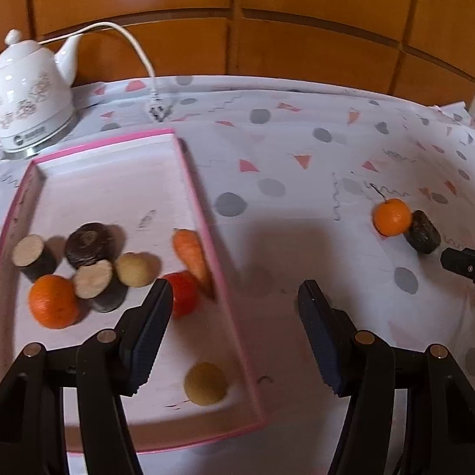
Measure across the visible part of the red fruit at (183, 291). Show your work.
Physical size ≈ 2.9 cm
Edge pixels: (178, 271), (189, 313)
Size in the image = √((189 - 178)² + (313 - 271)²) = 43 px
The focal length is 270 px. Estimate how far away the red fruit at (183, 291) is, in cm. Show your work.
Distance = focal length × physical size / size in the image = 270 × 2.9 / 43 = 18.2 cm
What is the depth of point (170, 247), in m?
0.217
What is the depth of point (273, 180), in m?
0.292
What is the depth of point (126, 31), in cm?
30.7
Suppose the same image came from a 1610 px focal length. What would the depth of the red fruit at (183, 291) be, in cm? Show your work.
Distance = focal length × physical size / size in the image = 1610 × 2.9 / 43 = 108.6 cm
